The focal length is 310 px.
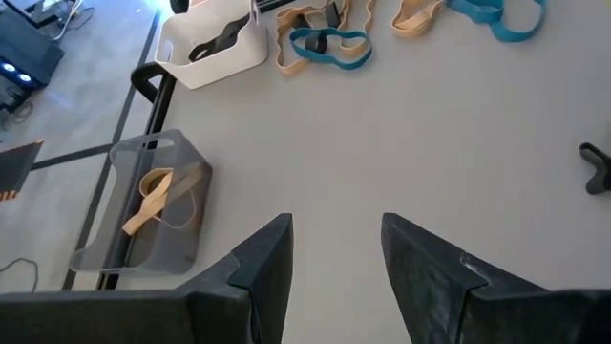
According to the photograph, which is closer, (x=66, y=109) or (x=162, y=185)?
(x=162, y=185)

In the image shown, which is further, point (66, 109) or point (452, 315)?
point (66, 109)

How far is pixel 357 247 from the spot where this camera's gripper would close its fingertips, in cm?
26.2

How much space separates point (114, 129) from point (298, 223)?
7.246 feet

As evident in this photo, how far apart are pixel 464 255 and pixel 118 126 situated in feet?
8.099

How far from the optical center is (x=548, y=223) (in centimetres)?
30.6

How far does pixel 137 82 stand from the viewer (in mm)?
643

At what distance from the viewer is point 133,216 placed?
0.476m

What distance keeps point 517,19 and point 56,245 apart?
233.6 cm

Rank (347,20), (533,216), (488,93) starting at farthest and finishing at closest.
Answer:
(347,20)
(488,93)
(533,216)

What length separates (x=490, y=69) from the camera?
0.406m

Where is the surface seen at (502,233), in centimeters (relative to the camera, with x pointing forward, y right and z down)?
(31.5, 20.0, 6.0)

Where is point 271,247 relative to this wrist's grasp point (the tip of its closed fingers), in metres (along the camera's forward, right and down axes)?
(-0.032, -0.019, -0.001)

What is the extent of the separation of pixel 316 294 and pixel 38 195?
2525 mm

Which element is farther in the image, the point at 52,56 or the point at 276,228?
the point at 52,56

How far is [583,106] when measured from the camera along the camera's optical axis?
1.128 feet

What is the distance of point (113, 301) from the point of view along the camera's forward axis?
3.6 centimetres

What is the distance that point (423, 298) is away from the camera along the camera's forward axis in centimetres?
7.5

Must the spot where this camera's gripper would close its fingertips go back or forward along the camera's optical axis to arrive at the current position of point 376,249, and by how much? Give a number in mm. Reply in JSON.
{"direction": "forward", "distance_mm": 241}

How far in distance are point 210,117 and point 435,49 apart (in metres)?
0.384

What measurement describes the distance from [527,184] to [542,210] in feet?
0.100

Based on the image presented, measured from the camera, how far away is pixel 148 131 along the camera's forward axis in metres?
0.568

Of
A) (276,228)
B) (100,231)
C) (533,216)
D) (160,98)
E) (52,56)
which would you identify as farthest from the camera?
(52,56)

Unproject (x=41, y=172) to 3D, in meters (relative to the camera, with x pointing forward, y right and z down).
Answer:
(2.188, -1.911, -0.018)

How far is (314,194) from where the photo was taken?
0.409 m

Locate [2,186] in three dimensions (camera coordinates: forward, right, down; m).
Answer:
(2.270, -2.268, 0.088)

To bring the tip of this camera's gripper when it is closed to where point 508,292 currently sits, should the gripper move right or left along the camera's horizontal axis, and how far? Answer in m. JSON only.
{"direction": "right", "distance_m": 0.026}
